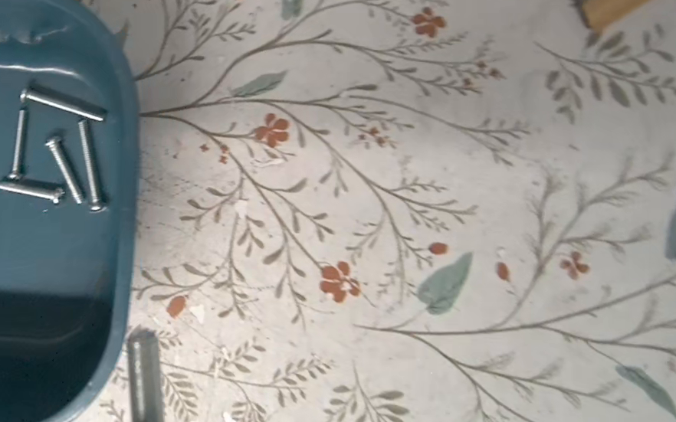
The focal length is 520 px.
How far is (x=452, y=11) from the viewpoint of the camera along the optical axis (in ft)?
0.938

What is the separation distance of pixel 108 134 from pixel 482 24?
194mm

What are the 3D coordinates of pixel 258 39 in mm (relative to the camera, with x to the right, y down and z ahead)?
(-40, -82, 260)

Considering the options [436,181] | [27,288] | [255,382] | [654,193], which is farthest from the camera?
[654,193]

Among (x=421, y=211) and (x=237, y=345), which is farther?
(x=421, y=211)

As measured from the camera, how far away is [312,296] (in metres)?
0.268

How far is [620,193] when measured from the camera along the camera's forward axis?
0.308 metres

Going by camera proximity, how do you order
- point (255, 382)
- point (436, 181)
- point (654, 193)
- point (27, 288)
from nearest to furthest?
point (27, 288) → point (255, 382) → point (436, 181) → point (654, 193)

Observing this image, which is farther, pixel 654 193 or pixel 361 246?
pixel 654 193

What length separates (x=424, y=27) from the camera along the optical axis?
0.282 metres

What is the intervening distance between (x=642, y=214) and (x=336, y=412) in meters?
0.171

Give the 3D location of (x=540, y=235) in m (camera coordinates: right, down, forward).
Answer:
(0.090, 0.009, 0.298)

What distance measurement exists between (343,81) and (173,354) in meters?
0.153

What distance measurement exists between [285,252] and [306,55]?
0.305 ft

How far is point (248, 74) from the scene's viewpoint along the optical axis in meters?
0.258

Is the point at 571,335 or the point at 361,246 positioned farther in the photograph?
the point at 571,335

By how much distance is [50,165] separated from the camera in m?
0.229

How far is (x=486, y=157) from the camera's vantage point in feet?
0.952

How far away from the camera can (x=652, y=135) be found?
0.312 m

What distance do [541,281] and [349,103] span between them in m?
0.121

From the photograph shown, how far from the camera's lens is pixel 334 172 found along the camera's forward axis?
270 millimetres

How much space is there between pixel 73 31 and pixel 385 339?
0.657 feet

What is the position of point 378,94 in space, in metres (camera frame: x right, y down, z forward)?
(0.017, -0.055, 0.276)
